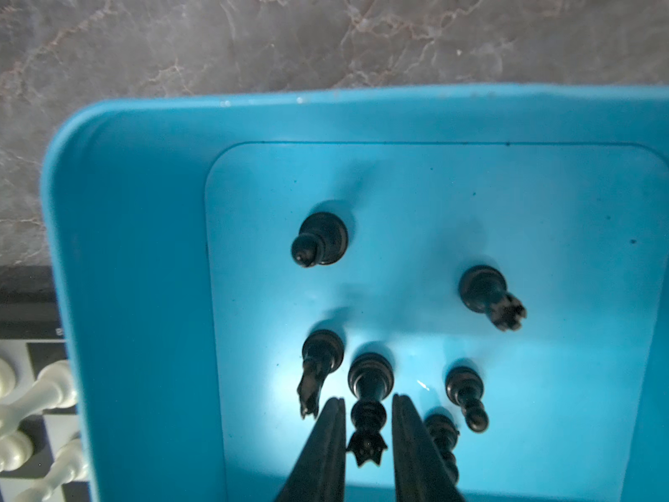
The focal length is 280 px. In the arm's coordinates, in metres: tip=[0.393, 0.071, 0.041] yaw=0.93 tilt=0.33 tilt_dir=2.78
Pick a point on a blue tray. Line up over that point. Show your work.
Blue tray: at (606, 190)
Where the gripper would land: (368, 371)
Offset right in the picture: about 0.087 m
Offset up in the picture: about 0.069 m
Picture right, in the arm's axes = (cos(yaw), sin(yaw)) = (cos(0.93), sin(0.93)) = (0.598, 0.802)
Picture up, in the arm's axes = (-sin(yaw), cos(yaw)) = (-0.802, 0.598)
Move = offset right * picture right + offset up * picture up = 0.087 * (0.598, 0.802) + 0.069 * (-0.802, 0.598) = (-0.003, 0.111) m
New position = tip + move = (0.393, 0.071) + (-0.003, 0.111) = (0.390, 0.182) m
Length of the move = sqrt((-0.003)^2 + 0.111^2) = 0.111 m
Lined up to begin with (within 0.02 m)? 0.111 >= 0.02, so no
